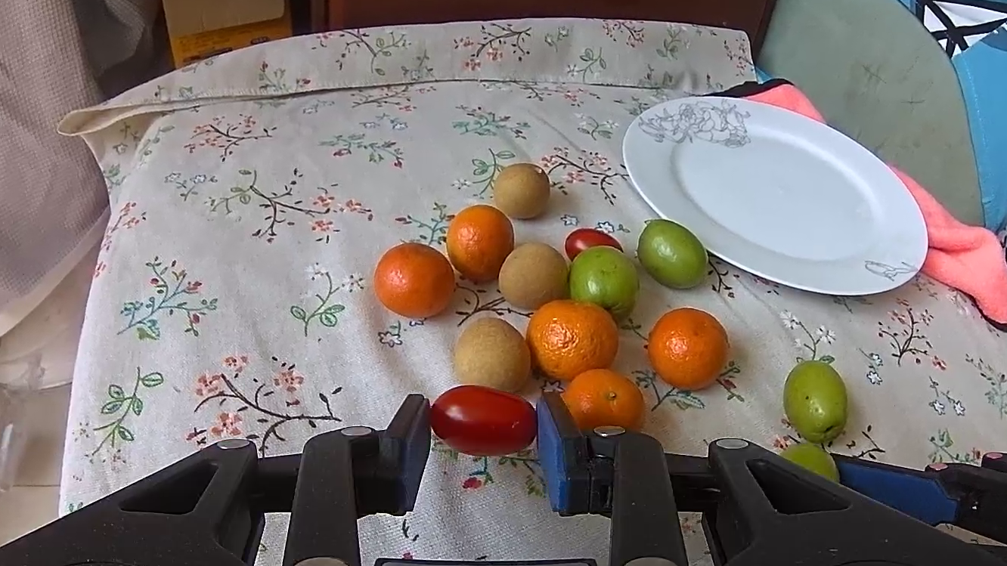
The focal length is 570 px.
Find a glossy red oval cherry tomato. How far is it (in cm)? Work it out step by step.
Location: (484, 419)
Opposite edges: (483, 387), (483, 456)
Apparent size = 456 − 387 = 69 px
Real size ≈ 1.9 cm
Depth = focal length × real size ÷ apparent size = 570 × 1.9 ÷ 69 = 15.7 cm
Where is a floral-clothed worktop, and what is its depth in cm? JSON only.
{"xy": [223, 218], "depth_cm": 25.9}
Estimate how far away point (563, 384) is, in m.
0.209
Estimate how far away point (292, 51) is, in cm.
36.5
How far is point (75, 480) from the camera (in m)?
0.152
